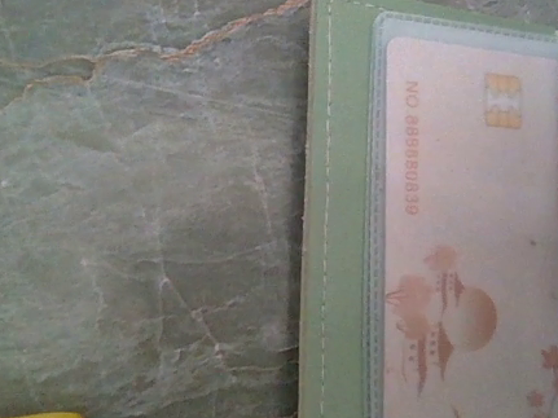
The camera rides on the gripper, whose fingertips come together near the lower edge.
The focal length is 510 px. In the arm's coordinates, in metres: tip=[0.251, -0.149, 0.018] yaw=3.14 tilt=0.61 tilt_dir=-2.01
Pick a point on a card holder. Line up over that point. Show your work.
Card holder: at (335, 303)
Where the gripper would land: (327, 413)
Gap right in the image ≈ 0.002 m
Gap up in the image ≈ 0.020 m
Image right, in the arm's axes = (cos(yaw), sin(yaw)) = (cos(3.14), sin(3.14)) = (-1.000, 0.002)
Image up, in the arm's axes = (-sin(yaw), cos(yaw)) = (-0.002, -1.000)
Move = gap right · image right + gap up · image up = 0.002 · (-1.000, 0.002) + 0.020 · (-0.002, -1.000) = (-0.002, -0.020) m
Goal = tip + move = (0.251, -0.149) + (-0.002, -0.020) = (0.249, -0.169) m
Distance to move = √((-0.002)² + (-0.020)²) = 0.02010 m
Already lined up (within 0.02 m)? 0.02010 ≥ 0.02, so no
